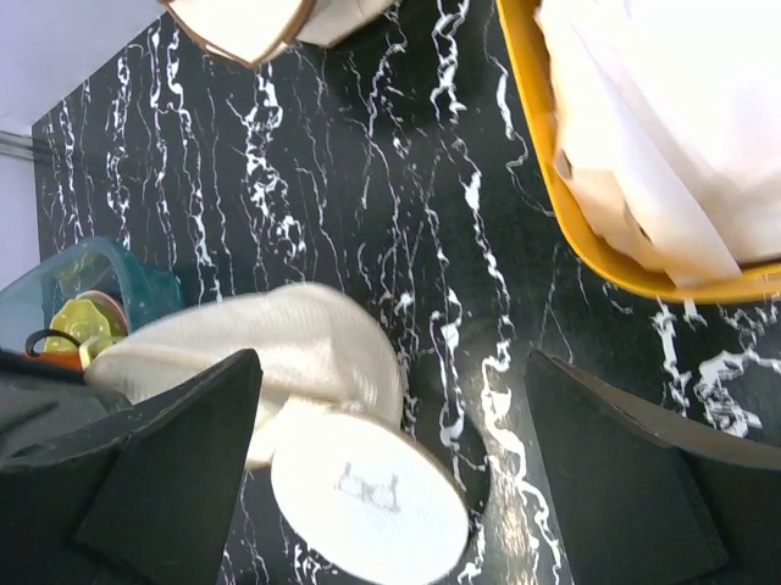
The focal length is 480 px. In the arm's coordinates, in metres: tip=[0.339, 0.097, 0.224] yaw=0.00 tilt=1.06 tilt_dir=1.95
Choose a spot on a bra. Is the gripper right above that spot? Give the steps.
Bra: at (648, 134)
Spot straight below the gripper: (562, 346)
Offset right in the image ≈ 0.066 m
Offset up in the image ≈ 0.096 m
Image right, in the arm's axes = (cos(yaw), sin(yaw)) = (cos(0.00), sin(0.00)) = (1.000, 0.000)
Image up, in the arm's axes = (-sin(yaw), cos(yaw)) = (0.000, 1.000)
Move = offset right · image right + offset up · image up = 0.066 · (1.000, 0.000) + 0.096 · (0.000, 1.000) = (0.066, 0.096) m
Target = tip + move = (0.339, 0.097) + (0.066, 0.096) = (0.405, 0.193) m
Length of the move = √(0.066² + 0.096²) = 0.116 m
Lined up (within 0.02 m)? 0.116 ≥ 0.02, so no
